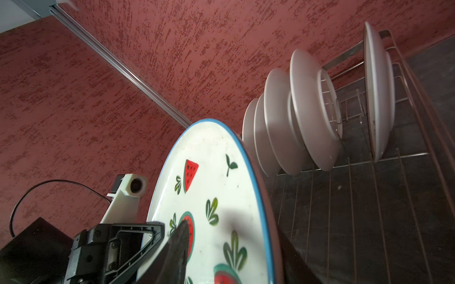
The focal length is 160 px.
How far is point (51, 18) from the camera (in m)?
0.685
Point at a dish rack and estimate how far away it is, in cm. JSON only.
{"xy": [365, 217], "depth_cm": 23.1}
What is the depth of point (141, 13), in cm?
54.0
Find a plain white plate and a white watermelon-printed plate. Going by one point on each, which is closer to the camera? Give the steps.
Plain white plate: pixel (320, 131), depth ≈ 22.2 cm
White watermelon-printed plate: pixel (211, 190), depth ≈ 13.3 cm
Compare the depths: 13.3 < 22.2
Answer: white watermelon-printed plate
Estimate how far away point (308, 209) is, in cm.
30.1
